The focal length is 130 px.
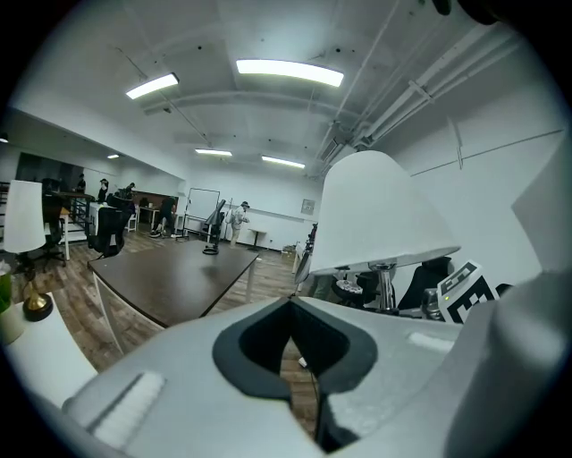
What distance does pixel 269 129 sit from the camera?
9.148ft

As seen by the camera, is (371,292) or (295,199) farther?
(295,199)

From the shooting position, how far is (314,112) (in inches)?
78.83

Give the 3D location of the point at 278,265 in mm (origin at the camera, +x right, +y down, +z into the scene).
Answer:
(-234, 910, 3438)

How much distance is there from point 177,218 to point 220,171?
2357 millimetres

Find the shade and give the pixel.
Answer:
[380, 215]

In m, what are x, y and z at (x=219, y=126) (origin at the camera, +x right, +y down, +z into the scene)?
(-1.782, -2.725, 2.801)

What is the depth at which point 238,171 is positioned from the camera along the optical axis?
4.40 meters

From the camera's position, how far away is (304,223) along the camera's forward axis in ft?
15.81

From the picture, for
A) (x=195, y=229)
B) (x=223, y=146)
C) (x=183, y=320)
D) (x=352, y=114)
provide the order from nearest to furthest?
(x=183, y=320)
(x=352, y=114)
(x=223, y=146)
(x=195, y=229)

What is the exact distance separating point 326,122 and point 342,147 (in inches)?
24.46

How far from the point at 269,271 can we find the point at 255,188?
2959 mm

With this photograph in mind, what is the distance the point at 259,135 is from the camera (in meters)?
3.08

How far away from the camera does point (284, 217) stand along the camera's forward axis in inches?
186.76

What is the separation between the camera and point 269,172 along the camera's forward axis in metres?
4.49

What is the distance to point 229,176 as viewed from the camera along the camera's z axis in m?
4.39

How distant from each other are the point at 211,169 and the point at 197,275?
4.98 m

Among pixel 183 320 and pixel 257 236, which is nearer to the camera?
pixel 183 320
